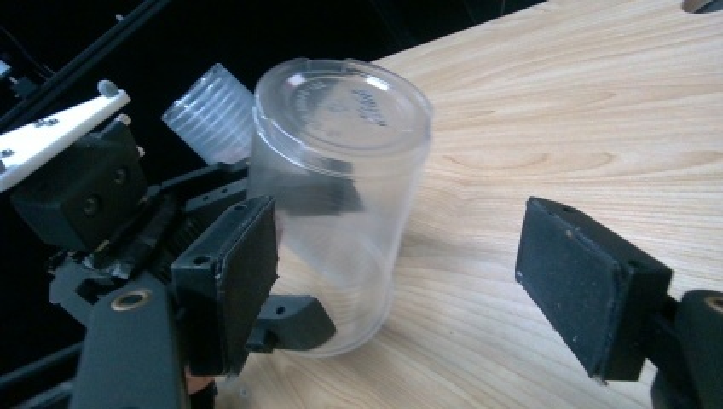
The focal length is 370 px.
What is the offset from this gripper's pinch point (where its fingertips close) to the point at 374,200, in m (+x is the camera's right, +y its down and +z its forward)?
(-0.004, -0.010, 0.030)

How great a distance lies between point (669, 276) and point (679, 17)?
31.9cm

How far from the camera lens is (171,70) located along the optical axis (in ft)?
3.85

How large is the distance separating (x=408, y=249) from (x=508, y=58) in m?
0.24

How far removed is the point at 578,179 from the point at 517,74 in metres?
0.17

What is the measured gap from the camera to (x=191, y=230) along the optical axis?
0.18 metres

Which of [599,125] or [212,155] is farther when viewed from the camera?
[599,125]

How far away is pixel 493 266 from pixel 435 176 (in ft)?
0.40

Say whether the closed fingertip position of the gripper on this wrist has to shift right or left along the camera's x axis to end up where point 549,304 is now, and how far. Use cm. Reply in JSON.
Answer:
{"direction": "right", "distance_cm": 3.8}

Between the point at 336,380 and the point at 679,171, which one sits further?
the point at 336,380

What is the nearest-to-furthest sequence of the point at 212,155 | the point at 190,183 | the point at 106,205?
the point at 106,205 < the point at 190,183 < the point at 212,155

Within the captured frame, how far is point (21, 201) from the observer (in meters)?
0.13

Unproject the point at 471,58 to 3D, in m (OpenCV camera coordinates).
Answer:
(0.135, -0.178, 0.447)

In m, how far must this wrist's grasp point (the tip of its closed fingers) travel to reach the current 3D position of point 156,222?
0.12

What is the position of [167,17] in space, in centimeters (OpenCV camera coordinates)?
(-59.2, -57.8, 113.1)

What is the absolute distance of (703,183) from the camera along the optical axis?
0.619 ft

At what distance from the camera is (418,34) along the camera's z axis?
158.7 cm

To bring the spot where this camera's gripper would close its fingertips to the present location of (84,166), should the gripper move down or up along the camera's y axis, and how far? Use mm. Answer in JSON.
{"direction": "up", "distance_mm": 24}

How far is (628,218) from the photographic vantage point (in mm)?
200

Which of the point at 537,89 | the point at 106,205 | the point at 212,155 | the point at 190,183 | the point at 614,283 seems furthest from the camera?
the point at 537,89

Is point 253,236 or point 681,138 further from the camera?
point 681,138

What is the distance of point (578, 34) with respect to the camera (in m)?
0.34

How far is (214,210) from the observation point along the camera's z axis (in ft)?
0.59

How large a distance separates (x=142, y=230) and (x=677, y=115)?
1.006 ft

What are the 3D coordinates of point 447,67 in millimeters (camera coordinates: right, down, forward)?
(112, -176, 470)

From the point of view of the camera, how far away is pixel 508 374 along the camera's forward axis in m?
0.19

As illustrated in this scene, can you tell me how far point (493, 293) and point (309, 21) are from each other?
1.45 metres
